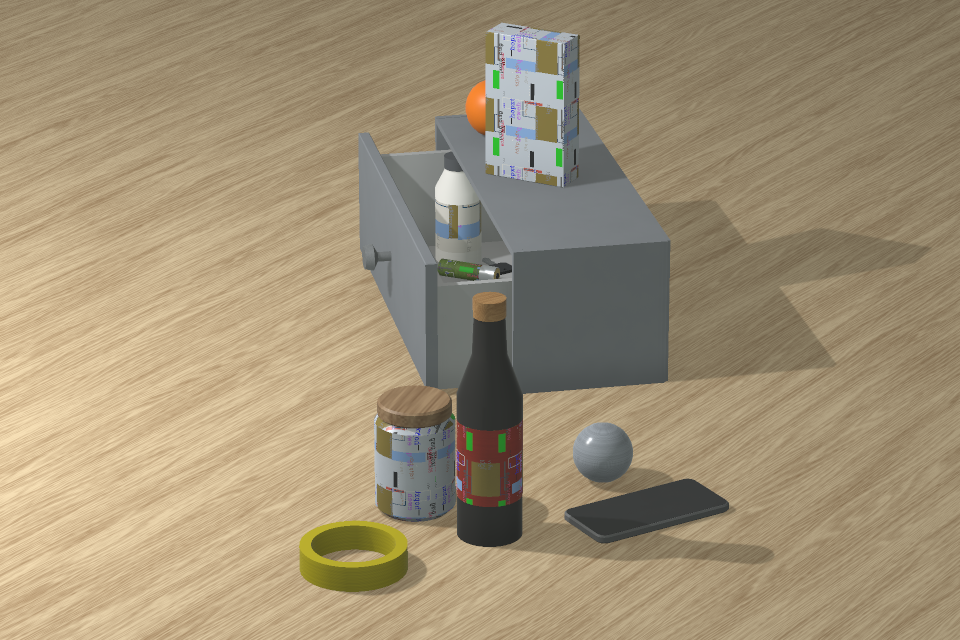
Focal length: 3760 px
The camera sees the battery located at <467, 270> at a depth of 3.98 meters.
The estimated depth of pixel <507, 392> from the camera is 3.36 meters.
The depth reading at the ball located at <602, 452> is 3.51 meters.
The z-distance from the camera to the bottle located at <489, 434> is 3.37 meters.
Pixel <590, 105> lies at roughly 4.56 meters from the camera.
